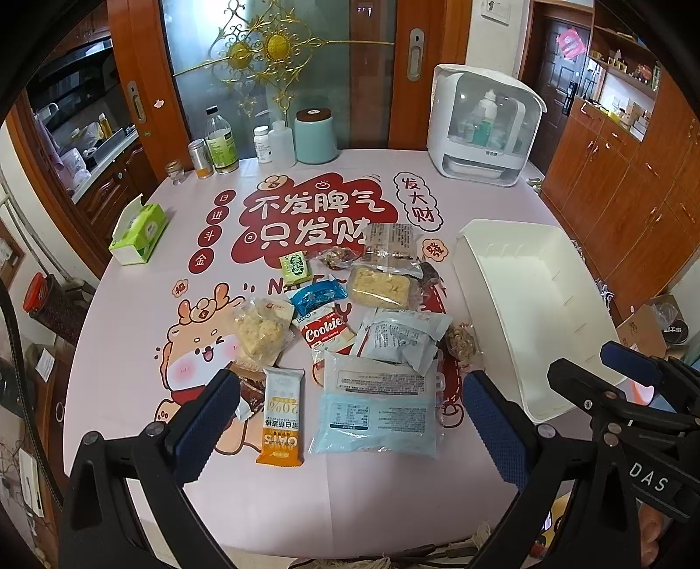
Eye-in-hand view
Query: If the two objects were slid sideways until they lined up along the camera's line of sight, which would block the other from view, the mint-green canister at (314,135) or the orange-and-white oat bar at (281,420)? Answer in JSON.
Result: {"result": "the orange-and-white oat bar"}
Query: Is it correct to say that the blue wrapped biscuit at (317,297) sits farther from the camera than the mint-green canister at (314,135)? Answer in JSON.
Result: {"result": "no"}
